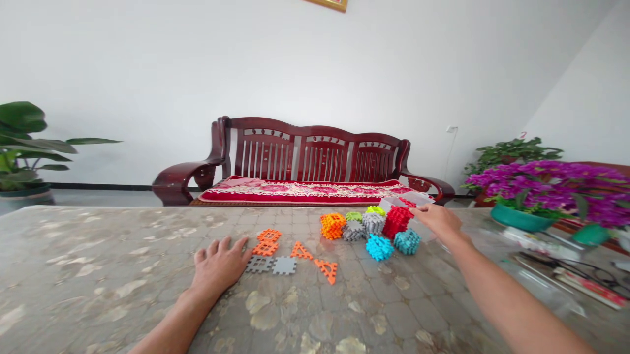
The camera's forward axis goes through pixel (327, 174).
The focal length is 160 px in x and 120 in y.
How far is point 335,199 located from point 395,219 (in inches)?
21.49

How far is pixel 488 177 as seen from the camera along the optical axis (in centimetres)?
69.1

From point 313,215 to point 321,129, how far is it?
105.6cm

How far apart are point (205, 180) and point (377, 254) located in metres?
1.132

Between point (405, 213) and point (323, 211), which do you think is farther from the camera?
point (323, 211)

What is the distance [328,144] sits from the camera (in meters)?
1.405

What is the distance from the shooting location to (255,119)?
121.8 cm

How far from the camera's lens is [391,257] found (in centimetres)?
43.7

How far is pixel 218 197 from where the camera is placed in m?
0.860

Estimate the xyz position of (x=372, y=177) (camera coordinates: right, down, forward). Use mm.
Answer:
(454, 38, 1555)

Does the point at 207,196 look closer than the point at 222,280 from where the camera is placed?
No

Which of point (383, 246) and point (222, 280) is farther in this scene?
point (383, 246)

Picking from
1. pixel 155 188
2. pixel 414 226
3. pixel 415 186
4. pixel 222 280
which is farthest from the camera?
pixel 415 186

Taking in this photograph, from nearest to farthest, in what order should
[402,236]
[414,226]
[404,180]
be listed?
[402,236] < [414,226] < [404,180]

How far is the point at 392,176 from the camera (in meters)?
1.607

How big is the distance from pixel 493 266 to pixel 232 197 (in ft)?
3.338

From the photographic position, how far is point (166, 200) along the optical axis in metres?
0.776

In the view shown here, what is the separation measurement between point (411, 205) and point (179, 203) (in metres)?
1.069

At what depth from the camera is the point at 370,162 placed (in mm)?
1544

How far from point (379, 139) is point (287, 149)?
87.1 centimetres

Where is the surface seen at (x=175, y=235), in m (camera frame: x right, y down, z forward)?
(-0.414, 0.219, 0.423)

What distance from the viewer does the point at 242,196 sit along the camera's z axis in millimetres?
888

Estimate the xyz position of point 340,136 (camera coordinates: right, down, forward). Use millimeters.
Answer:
(124, -462, 1395)
